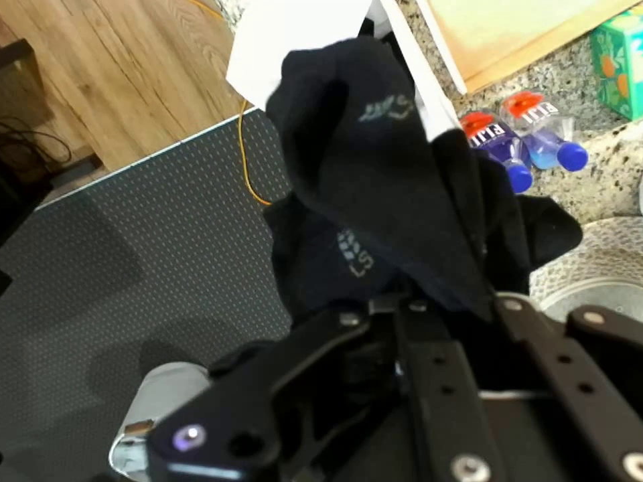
| lens-to-point at (134, 322) distance | 1.88 m |
| dist the point at (134, 322) to the point at (544, 142) | 1.68 m |
| sensor-to-point at (269, 367) distance | 0.10 m |
| camera-nearest of the point at (131, 51) and the point at (86, 296) | the point at (131, 51) |
| nearer to lens (the point at (407, 341) / the point at (544, 142)) | the point at (407, 341) |
| the point at (97, 235) observed depth | 1.70 m |
